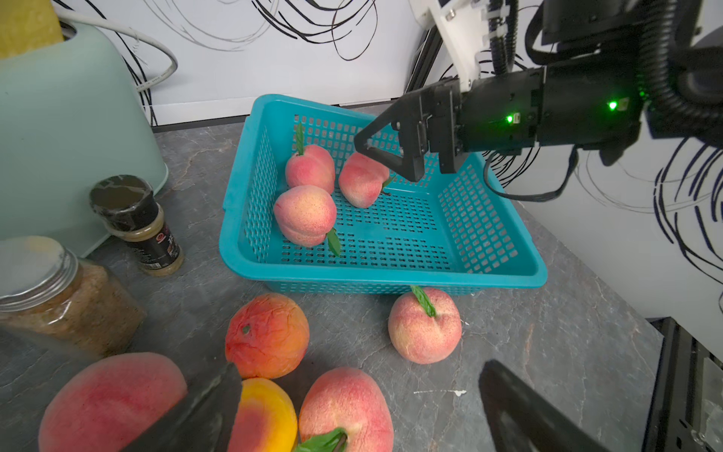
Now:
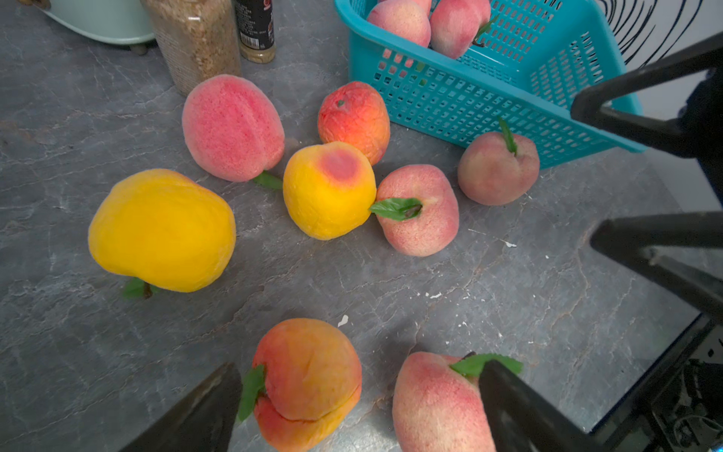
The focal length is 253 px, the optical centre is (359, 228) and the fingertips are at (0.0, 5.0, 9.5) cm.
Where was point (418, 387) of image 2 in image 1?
out of view
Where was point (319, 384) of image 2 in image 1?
out of view
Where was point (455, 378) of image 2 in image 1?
out of view
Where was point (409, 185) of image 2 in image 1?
[328, 416]
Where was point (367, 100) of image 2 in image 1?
[271, 324]
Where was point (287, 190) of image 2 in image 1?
out of view
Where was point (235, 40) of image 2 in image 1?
[121, 295]
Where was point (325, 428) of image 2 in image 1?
out of view
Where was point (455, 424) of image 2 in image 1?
out of view
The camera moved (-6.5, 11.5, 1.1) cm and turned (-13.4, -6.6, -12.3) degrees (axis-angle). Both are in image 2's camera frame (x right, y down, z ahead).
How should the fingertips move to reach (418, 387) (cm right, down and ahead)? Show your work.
Match in image 1: out of view, so can't triangulate
Depth by eye ≈ 16.8 cm
Right of the camera ≈ 4.0 cm
Down from the camera ≈ 9.9 cm
From the fingertips = (right, down, depth) - fingertips = (4.0, 9.9, 16.8) - (0.0, 5.0, 9.5) = (4.0, 4.9, 7.3) cm
Between the fingers? no
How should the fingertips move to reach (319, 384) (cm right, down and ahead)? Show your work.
Match in image 1: out of view, so can't triangulate
Depth by eye ≈ 14.4 cm
Right of the camera ≈ -2.3 cm
Down from the camera ≈ 8.3 cm
From the fingertips = (right, down, depth) - fingertips = (-2.3, 8.3, 14.4) - (0.0, 5.0, 9.5) = (-2.3, 3.3, 4.9) cm
Between the fingers? no
